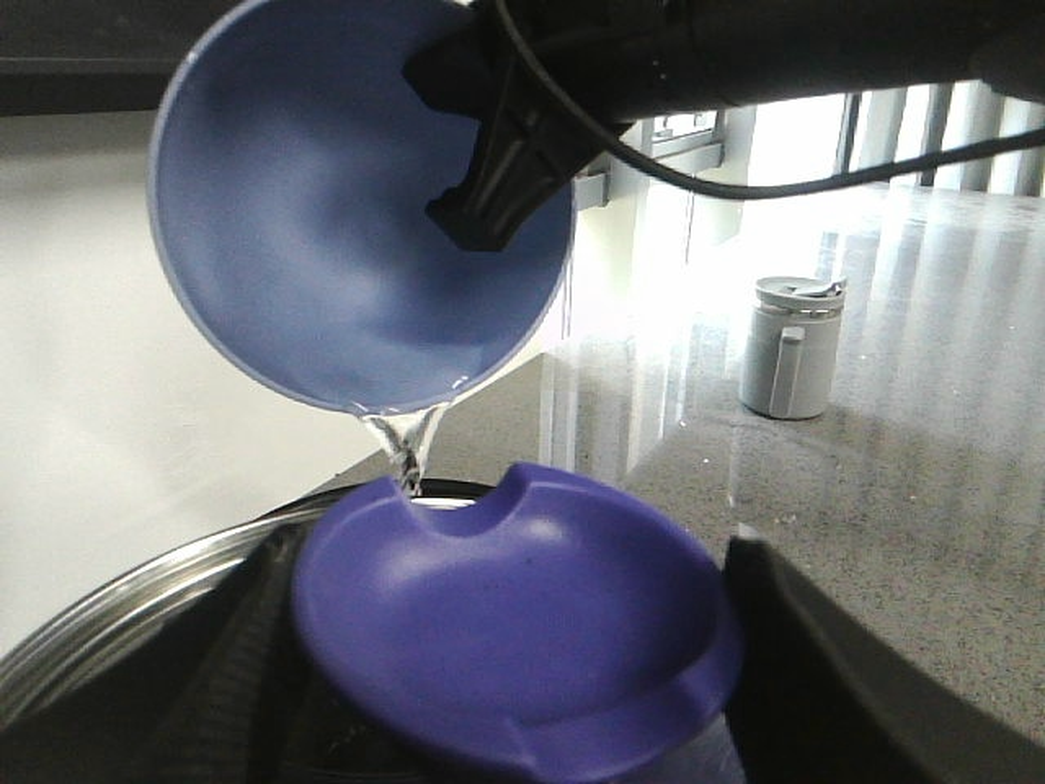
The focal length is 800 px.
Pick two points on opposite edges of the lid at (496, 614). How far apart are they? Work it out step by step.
Real size ≈ 5.4 cm
Edges: (297, 565), (737, 675)
Size in pixels = √((737 − 297)² + (675 − 565)²) = 454 px
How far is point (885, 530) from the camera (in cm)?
61.6
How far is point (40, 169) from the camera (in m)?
0.409
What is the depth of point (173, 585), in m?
0.310
